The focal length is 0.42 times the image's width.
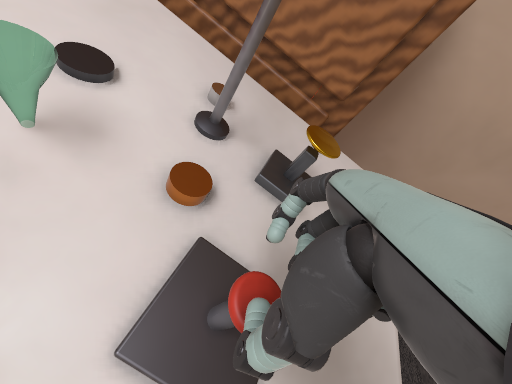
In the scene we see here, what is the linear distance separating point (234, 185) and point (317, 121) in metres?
0.38

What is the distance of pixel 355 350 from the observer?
0.26 metres

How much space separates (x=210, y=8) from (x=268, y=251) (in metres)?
0.58

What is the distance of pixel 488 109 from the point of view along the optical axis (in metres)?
0.85

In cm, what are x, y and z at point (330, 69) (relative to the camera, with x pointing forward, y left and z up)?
(50.7, -16.8, 27.5)

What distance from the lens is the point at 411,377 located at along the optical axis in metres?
1.19

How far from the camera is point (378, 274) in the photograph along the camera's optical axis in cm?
6.1

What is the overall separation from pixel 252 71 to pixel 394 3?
309 mm

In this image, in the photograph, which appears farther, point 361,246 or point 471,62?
point 471,62

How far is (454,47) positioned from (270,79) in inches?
28.46

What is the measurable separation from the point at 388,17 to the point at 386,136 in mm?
711

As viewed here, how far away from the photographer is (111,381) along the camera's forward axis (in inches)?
6.00

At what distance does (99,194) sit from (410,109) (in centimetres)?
112.9

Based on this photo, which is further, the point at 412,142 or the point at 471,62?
the point at 412,142

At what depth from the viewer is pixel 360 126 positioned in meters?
1.05

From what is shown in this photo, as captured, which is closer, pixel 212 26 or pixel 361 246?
pixel 361 246

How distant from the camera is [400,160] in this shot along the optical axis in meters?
1.08

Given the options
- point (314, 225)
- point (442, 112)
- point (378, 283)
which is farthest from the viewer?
point (442, 112)

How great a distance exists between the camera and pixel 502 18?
707 millimetres

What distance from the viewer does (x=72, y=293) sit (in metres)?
0.17

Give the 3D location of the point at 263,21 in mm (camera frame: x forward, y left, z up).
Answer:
(234, -8, 177)

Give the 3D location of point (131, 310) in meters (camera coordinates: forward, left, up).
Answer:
(0.178, 0.098, -0.094)

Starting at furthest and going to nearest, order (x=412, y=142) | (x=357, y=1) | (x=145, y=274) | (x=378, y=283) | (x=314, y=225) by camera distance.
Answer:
(x=412, y=142), (x=357, y=1), (x=145, y=274), (x=314, y=225), (x=378, y=283)
